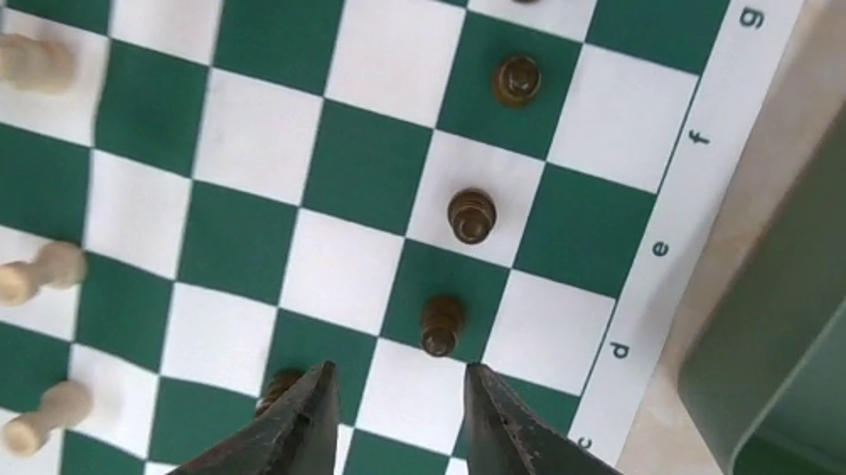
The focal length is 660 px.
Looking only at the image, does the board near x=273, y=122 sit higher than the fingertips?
yes
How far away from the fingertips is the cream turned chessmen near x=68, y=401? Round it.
approximately 16 centimetres
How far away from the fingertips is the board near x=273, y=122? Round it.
approximately 11 centimetres
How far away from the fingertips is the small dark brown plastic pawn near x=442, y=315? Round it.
approximately 7 centimetres
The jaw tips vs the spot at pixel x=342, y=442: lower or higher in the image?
higher
